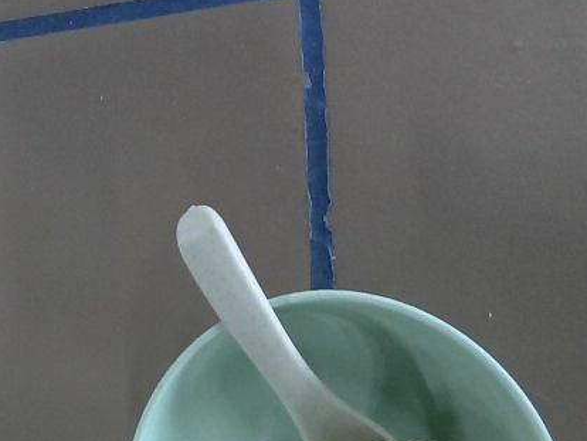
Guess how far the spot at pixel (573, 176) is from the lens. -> Approximately 25.6 cm.
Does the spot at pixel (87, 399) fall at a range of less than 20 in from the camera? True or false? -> true
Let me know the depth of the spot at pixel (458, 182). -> Close to 26.4 cm.
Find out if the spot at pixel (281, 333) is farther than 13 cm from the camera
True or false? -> true
